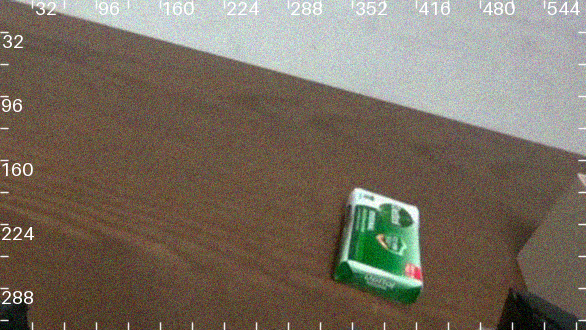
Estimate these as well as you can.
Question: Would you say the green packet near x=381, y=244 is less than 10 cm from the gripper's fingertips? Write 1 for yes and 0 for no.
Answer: 0

